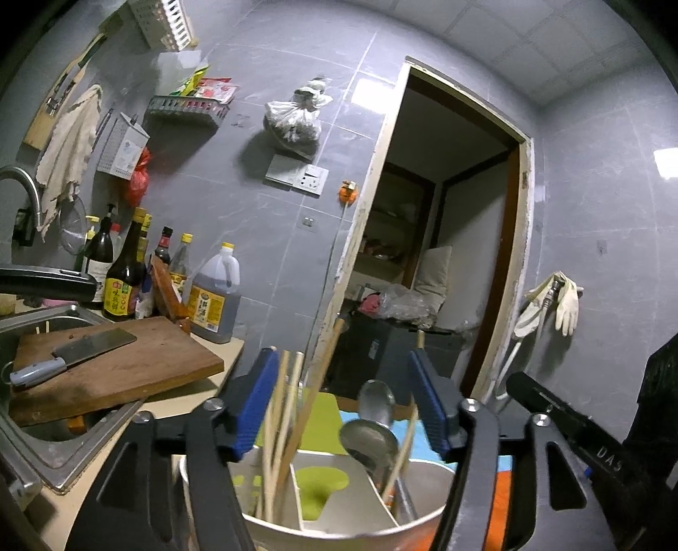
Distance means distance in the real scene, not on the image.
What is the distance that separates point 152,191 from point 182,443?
0.84 metres

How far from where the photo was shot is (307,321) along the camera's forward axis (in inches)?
29.45

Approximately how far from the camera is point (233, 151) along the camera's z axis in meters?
0.66

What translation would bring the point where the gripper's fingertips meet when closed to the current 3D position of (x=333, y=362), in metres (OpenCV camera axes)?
(-0.047, 0.489, 1.620)

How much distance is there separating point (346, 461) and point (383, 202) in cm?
218.4

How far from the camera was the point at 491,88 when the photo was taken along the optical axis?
840mm

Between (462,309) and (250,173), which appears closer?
(250,173)

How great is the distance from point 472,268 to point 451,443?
5.219 feet

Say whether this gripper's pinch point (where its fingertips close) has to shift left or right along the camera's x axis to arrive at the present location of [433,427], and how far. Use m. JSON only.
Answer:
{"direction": "right", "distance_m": 0.034}

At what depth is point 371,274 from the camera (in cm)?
216.2

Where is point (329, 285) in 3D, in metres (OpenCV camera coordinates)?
(-0.032, -0.003, 0.756)

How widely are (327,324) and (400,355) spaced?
0.59 meters

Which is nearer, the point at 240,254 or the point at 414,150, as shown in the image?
the point at 240,254

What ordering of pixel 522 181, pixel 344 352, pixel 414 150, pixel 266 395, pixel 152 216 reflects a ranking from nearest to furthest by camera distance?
pixel 266 395, pixel 152 216, pixel 522 181, pixel 344 352, pixel 414 150

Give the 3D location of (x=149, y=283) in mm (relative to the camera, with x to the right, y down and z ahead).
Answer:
(-454, -6, 497)

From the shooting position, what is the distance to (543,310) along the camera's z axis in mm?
763

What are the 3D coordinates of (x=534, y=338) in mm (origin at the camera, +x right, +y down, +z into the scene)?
(769, 206, 807)

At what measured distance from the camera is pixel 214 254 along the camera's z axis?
2.213 feet

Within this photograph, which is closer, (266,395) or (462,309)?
(266,395)

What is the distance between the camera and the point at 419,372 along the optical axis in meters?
0.11

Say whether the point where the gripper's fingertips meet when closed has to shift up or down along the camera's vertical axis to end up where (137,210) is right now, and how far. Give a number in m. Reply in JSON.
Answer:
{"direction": "up", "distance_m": 0.210}

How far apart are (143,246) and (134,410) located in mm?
476

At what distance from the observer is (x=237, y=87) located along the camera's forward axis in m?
0.63

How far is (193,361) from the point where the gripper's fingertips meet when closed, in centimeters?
33.5

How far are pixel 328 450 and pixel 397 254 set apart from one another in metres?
1.99

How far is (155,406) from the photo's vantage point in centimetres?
26.3

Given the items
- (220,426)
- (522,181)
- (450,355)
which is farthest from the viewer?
(450,355)
